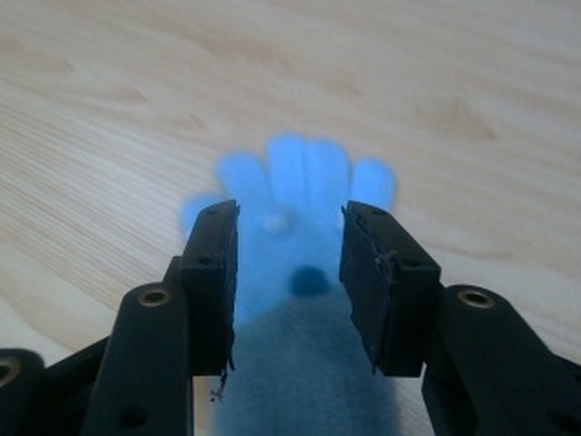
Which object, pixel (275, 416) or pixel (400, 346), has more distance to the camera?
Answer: Pixel (275, 416).
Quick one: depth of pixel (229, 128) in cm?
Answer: Roughly 18.6 cm.
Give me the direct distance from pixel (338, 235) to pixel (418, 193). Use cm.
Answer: Roughly 4.8 cm.
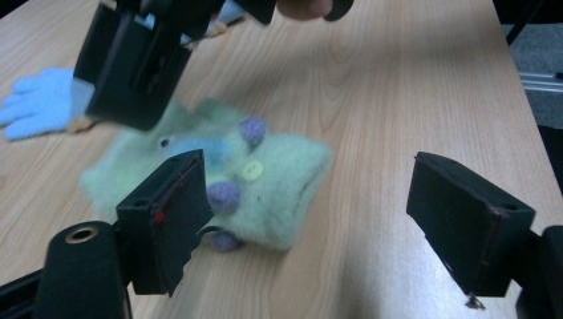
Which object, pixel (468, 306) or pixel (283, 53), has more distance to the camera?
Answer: Pixel (283, 53).
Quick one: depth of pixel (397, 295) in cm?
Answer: Roughly 12.9 cm.
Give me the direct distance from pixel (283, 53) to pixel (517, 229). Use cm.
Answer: Roughly 22.5 cm.
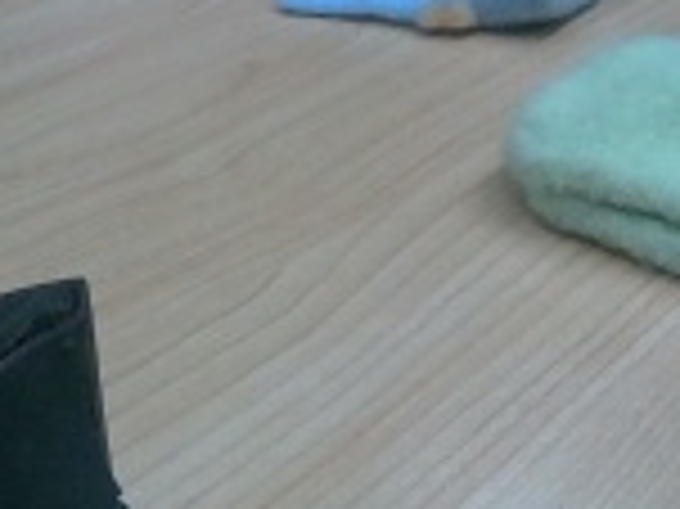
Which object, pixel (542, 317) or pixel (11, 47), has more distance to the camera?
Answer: Pixel (11, 47).
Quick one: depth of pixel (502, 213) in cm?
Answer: Roughly 23.0 cm.
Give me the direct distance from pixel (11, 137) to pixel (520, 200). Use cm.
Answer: Roughly 14.8 cm.
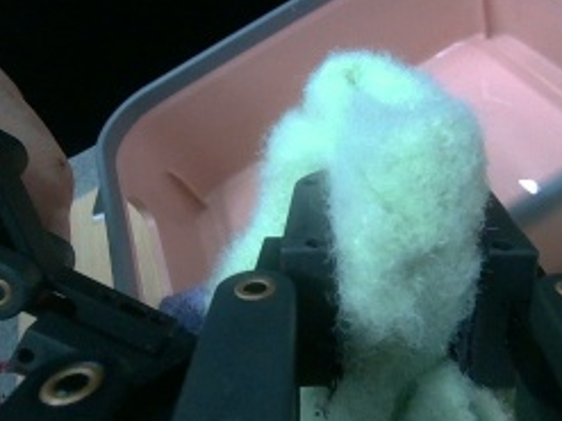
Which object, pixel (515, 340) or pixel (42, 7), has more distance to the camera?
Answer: Pixel (42, 7).
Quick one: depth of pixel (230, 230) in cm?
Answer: Roughly 32.3 cm.
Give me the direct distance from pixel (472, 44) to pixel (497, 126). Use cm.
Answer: Roughly 7.7 cm.
